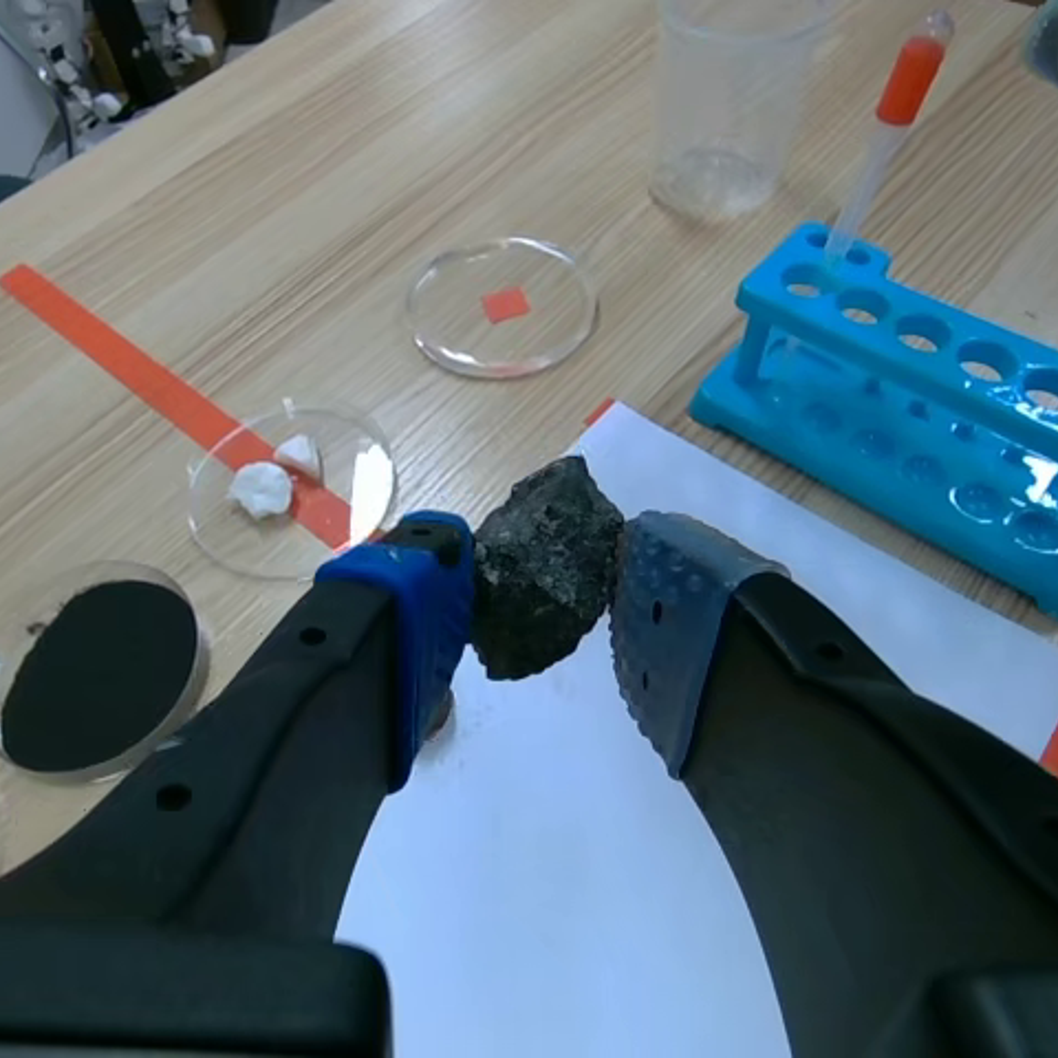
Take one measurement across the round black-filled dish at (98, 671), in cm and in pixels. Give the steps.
True size ≈ 8.6 cm
Edge pixels: (5, 754), (182, 589)
Size in pixels = √((182 - 5)² + (754 - 589)²) = 242 px
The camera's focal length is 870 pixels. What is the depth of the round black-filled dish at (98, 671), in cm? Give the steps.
Depth = focal length × true size / size in pixels = 870 × 8.6 / 242 = 30.9 cm
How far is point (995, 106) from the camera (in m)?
0.472
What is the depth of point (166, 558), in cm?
35.6
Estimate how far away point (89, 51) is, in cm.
163.1
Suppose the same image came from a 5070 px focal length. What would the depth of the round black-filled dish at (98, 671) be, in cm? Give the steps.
Depth = focal length × true size / size in pixels = 5070 × 8.6 / 242 = 180.2 cm
